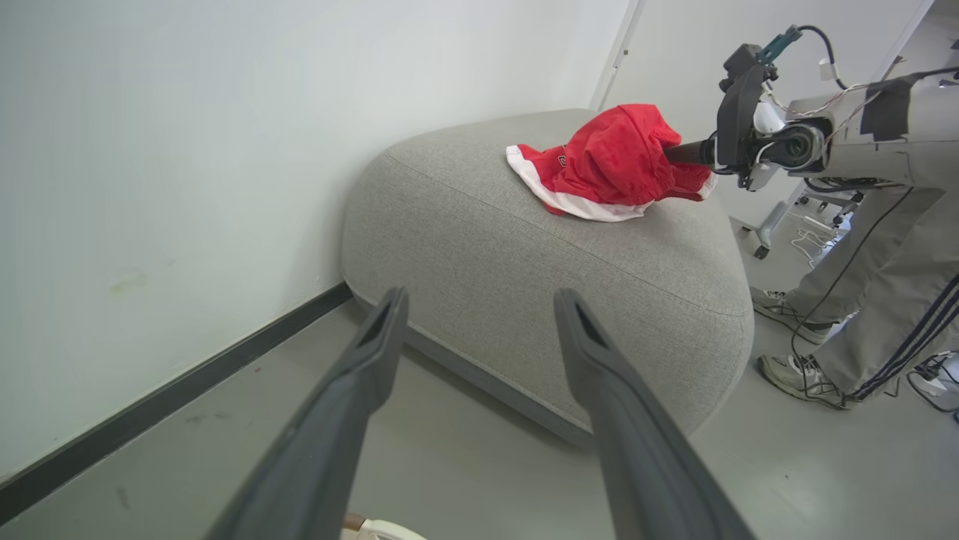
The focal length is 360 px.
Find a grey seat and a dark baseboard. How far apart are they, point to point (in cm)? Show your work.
Grey seat: pixel (539, 255), depth ~ 43.3 cm
Dark baseboard: pixel (188, 389), depth ~ 46.4 cm
Difference across the image ~ 49.7 cm
Depth difference = 46.4 - 43.3 = 3.1 cm
Straight-line distance = sqrt(difference across the image**2 + depth difference**2) = sqrt(49.7**2 + 3.1**2) = 49.8 cm
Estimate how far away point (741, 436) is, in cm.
71.8
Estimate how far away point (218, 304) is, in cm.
45.8
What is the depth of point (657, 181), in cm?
41.6
